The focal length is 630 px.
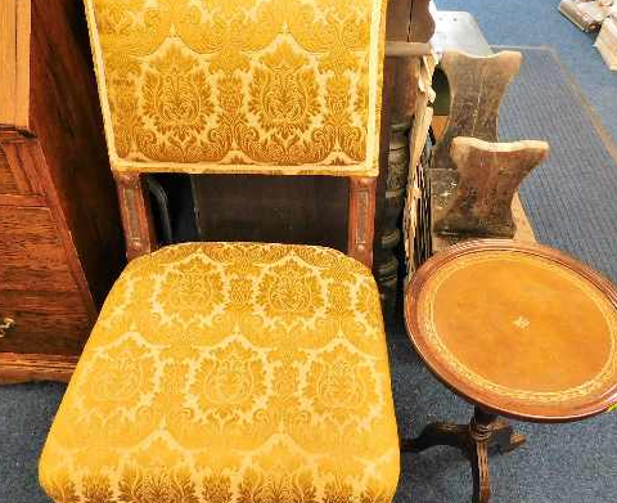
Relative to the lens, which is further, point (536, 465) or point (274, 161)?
point (536, 465)

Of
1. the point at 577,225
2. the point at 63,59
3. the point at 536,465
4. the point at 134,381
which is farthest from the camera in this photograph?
the point at 577,225

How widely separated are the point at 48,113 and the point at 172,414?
717 millimetres

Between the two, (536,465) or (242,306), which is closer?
(242,306)

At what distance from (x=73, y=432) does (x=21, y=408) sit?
85 cm

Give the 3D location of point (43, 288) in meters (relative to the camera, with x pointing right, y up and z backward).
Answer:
(-0.68, -0.10, -1.63)

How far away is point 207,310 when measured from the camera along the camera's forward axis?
1334 millimetres

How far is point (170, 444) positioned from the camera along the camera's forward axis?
3.68 ft

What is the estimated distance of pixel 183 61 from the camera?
128 cm

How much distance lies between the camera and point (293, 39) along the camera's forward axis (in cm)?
126

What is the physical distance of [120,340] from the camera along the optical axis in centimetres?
128

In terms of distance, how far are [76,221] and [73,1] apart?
0.51 m

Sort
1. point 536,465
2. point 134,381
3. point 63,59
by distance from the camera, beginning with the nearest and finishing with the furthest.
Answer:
point 134,381 → point 63,59 → point 536,465

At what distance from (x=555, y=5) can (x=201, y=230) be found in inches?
132

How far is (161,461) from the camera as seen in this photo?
1.11 metres

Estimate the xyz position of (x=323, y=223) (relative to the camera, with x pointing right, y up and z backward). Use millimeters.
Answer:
(44, 83, -1871)

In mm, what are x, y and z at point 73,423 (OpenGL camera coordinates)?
(-430, -316, -1154)

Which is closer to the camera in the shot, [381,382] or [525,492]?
[381,382]

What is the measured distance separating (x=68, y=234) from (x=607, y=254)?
6.31ft

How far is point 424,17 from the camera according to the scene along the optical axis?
145 cm

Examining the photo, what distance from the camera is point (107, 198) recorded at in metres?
1.77

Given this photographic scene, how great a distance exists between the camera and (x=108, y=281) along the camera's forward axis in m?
1.78

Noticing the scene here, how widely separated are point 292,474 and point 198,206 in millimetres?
961
